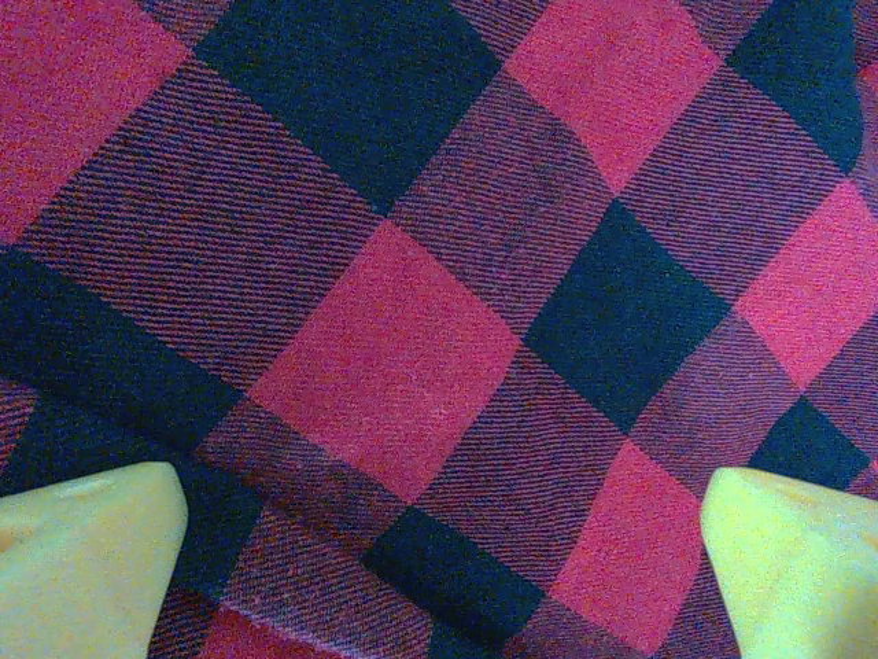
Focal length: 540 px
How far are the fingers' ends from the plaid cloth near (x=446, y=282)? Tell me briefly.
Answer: Approximately 0.044 meters.
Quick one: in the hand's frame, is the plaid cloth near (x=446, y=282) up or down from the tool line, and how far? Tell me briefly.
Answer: The gripper should go 0.025 meters up.
